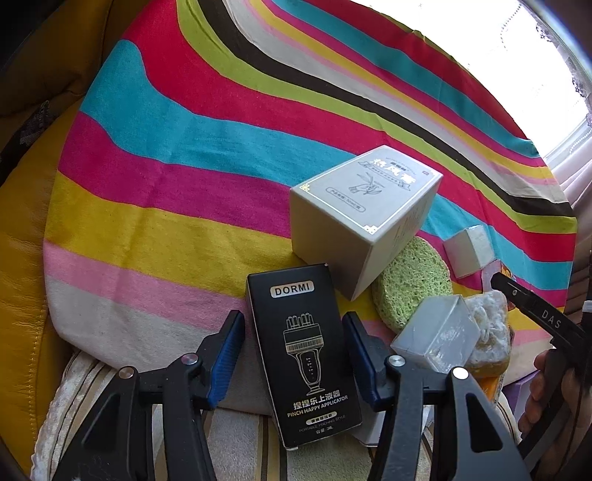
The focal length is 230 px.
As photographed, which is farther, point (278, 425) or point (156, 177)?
point (156, 177)

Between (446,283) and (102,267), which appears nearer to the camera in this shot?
(102,267)

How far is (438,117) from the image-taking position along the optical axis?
0.330 metres

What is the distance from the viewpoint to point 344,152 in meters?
0.194

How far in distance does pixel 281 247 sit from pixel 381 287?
0.227 ft

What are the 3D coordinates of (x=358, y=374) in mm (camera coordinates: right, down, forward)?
(28, 50, 83)

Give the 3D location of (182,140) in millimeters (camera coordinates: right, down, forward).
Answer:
(-91, -96, 156)

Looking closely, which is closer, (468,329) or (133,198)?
(468,329)

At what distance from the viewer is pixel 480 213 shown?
237mm

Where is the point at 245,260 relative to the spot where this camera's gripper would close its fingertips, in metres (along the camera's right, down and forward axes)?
(-0.028, -0.032, 0.006)

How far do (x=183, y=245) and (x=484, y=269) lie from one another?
11.27 inches

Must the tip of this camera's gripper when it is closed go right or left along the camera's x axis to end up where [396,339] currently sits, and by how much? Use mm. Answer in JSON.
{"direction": "right", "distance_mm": 66}

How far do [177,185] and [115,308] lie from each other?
3.69 inches

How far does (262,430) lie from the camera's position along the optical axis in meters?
0.101

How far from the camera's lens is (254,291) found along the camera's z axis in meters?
0.095

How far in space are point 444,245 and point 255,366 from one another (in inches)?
7.65

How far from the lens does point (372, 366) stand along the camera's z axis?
73mm

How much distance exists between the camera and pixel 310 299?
0.098 m

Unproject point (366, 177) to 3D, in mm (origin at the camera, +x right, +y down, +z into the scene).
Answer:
(40, -43, 114)

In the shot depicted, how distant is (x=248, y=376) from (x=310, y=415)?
47mm

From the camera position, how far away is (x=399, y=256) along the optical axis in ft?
0.484

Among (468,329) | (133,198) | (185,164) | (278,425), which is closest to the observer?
(278,425)

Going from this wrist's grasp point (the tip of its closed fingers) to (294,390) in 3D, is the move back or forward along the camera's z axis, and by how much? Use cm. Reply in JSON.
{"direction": "back", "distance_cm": 4.7}

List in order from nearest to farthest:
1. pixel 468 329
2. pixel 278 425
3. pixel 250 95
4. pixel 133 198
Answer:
pixel 278 425, pixel 468 329, pixel 133 198, pixel 250 95

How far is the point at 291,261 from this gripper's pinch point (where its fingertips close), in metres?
0.034

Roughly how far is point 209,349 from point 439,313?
0.122 m

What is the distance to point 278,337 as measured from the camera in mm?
90
